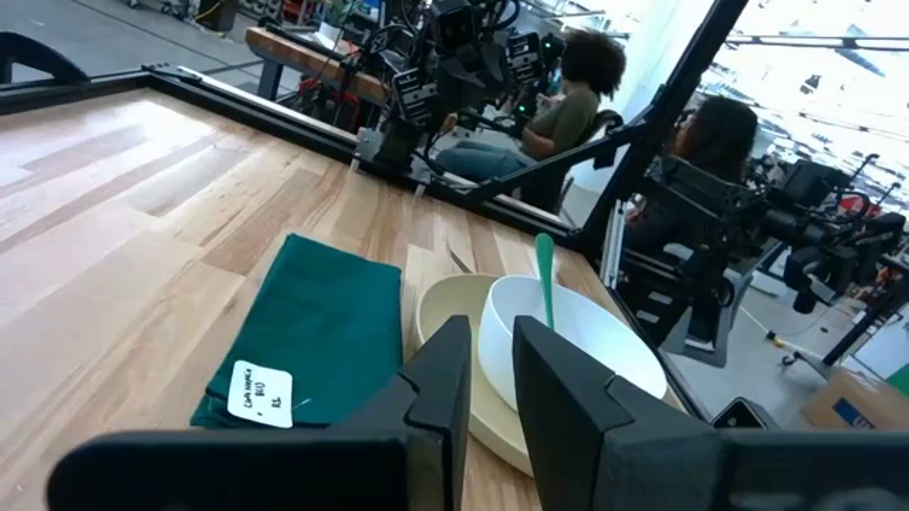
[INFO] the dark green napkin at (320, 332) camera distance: 13 inches.
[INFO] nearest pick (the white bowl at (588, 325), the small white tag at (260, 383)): The small white tag.
